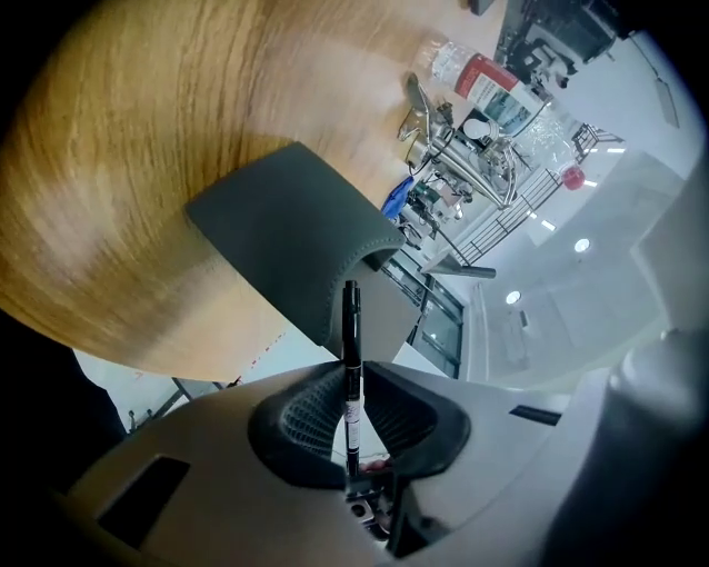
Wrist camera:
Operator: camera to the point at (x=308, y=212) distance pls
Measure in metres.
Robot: 0.080 metres
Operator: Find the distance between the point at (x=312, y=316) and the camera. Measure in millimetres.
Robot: 74 millimetres
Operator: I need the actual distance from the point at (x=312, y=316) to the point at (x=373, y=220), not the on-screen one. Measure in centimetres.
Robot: 6.3 centimetres
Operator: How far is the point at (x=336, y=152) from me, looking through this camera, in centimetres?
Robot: 13.3 centimetres
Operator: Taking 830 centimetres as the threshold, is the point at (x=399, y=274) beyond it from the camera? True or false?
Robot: False
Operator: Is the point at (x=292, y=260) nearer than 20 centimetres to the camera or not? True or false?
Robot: True
